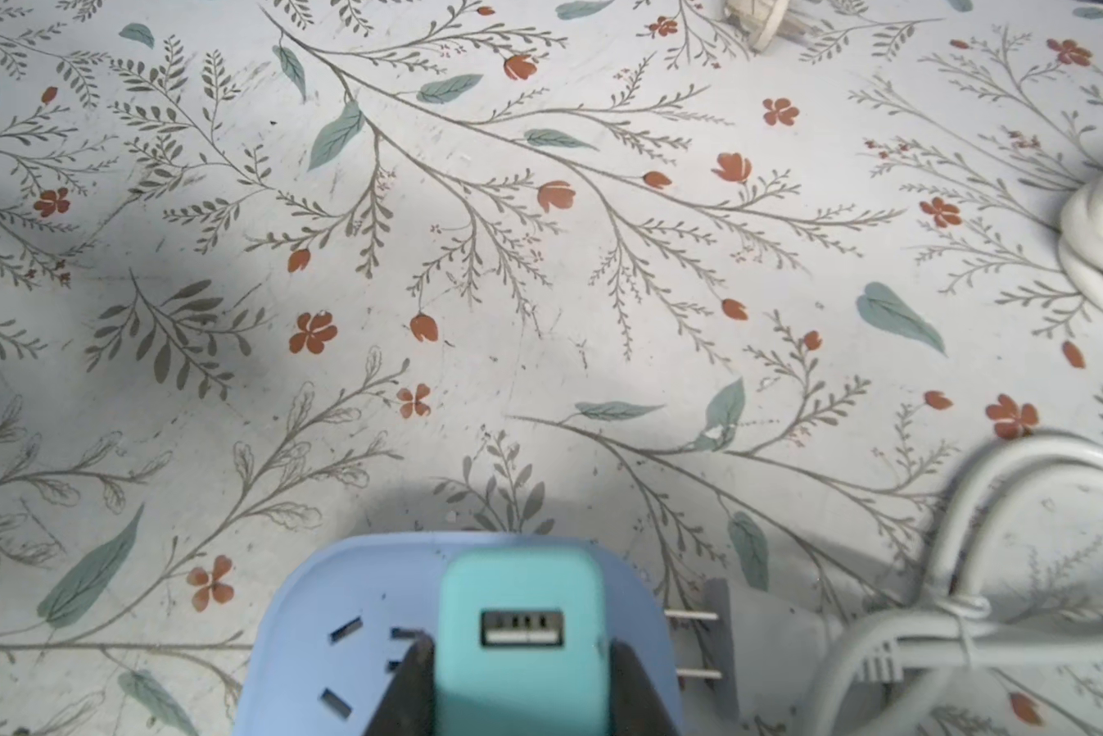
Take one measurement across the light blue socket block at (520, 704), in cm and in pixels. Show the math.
Actual size ≈ 2.4 cm
Edge pixels: (436, 704), (608, 704)
Apparent size = 608 − 436 = 172 px
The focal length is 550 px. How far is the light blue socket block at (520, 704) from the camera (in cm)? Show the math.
Distance from the camera = focal length × actual size ÷ apparent size = 550 × 2.4 ÷ 172 = 7.7 cm
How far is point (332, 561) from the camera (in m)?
0.134
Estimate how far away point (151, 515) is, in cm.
16.9
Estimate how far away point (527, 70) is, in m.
0.254
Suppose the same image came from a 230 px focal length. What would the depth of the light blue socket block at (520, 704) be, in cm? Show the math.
Distance from the camera = focal length × actual size ÷ apparent size = 230 × 2.4 ÷ 172 = 3.2 cm
